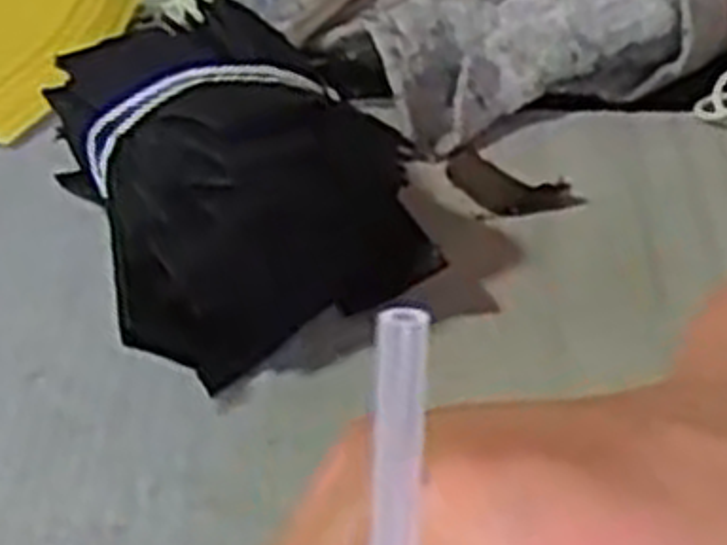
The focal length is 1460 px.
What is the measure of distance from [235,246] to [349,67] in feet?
0.45

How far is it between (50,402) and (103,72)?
0.08 m

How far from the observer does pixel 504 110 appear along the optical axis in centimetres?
39.5

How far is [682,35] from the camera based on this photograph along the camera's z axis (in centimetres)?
40.5

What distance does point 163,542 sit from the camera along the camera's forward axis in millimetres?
274

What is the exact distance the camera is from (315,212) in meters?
0.31

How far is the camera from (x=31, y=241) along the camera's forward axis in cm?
35.5

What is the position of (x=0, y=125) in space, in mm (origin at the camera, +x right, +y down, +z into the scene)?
(-95, -38, 388)

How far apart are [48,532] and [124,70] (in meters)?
0.11

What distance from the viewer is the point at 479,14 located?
402 mm

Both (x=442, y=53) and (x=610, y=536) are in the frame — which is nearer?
(x=610, y=536)

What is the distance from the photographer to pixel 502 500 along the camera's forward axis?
150 mm

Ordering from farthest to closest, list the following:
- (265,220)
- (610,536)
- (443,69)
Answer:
(443,69), (265,220), (610,536)

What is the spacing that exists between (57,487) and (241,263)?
5.8 cm

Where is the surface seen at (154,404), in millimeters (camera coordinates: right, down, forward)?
(-43, 27, 304)

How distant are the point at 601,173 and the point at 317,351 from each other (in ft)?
0.34

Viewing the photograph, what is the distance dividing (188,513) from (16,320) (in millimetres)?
76

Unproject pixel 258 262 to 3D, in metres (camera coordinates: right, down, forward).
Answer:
(-0.022, -0.002, 0.304)

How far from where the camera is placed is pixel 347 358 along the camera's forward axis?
318 millimetres

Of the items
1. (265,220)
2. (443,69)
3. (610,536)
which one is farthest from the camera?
(443,69)

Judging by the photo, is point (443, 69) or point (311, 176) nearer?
point (311, 176)

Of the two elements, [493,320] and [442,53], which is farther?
[442,53]

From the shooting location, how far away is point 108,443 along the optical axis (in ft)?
0.97
